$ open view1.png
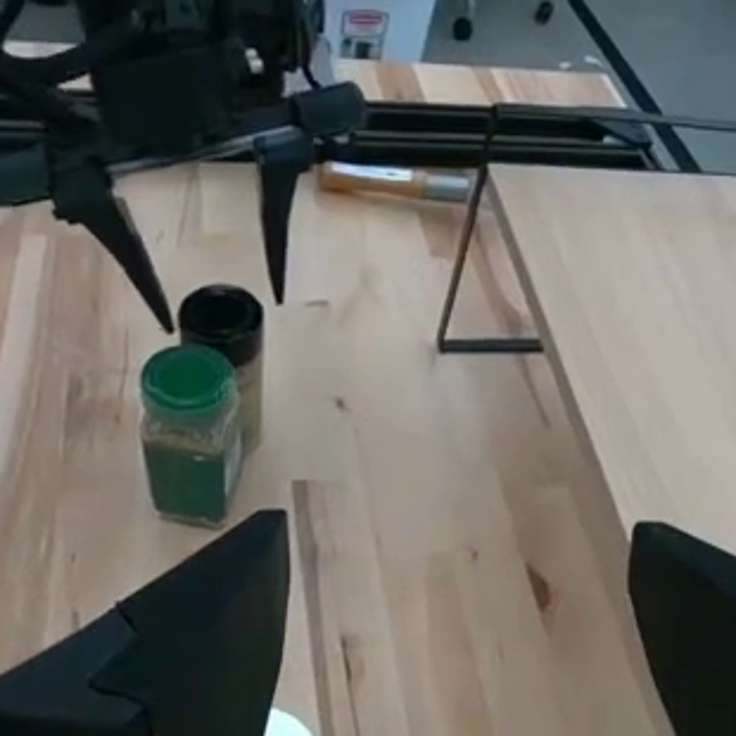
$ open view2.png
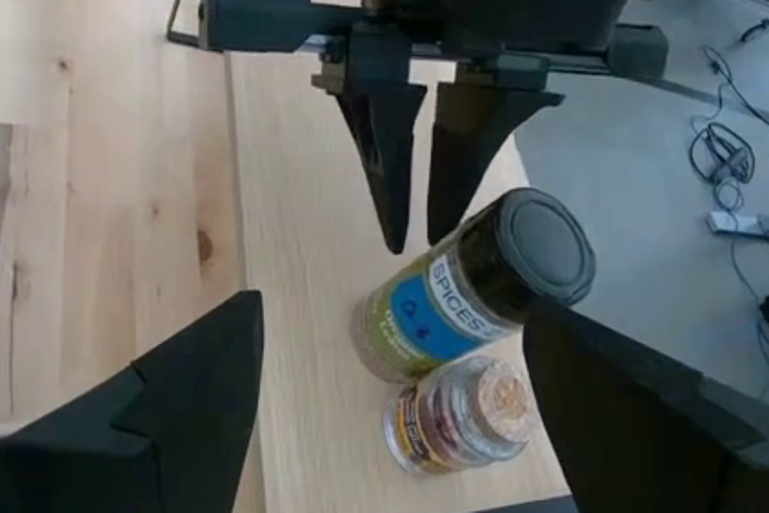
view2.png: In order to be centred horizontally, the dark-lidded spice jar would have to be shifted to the left.
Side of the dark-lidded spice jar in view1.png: left.
